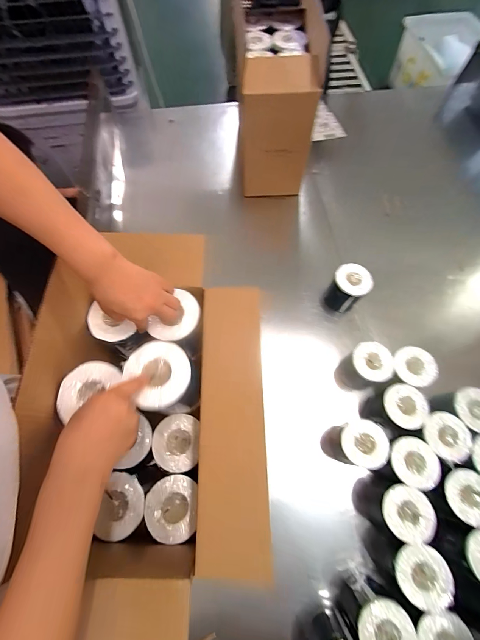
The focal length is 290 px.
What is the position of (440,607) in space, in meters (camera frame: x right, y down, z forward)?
(0.338, 0.484, 0.483)

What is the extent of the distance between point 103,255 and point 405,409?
2.120ft

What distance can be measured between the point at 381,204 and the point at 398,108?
0.527 metres

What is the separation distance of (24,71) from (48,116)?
161 millimetres

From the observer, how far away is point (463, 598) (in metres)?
0.535

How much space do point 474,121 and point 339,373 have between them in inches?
58.04

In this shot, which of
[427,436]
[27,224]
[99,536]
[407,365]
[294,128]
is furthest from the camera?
[294,128]

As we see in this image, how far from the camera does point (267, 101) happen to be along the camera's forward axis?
2.373 ft

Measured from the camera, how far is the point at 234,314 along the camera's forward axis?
1.540 feet

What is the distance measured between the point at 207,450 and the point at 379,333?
0.609 m

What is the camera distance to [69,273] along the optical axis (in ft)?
1.400

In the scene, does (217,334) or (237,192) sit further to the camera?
(237,192)

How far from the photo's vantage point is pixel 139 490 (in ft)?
1.529

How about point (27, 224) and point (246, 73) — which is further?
point (246, 73)

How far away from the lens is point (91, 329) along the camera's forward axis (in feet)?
1.548

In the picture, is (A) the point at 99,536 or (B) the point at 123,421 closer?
(B) the point at 123,421

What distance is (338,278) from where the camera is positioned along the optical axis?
74.9 cm

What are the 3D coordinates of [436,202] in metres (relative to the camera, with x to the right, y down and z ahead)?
(0.798, -0.478, 1.165)

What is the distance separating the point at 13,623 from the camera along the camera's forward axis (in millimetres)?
223

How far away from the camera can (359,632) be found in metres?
0.486

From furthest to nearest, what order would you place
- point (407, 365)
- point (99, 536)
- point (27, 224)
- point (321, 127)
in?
point (321, 127), point (407, 365), point (99, 536), point (27, 224)

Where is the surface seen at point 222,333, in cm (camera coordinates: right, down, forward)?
(-2.9, 2.2, 47.5)

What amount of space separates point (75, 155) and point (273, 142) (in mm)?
1129
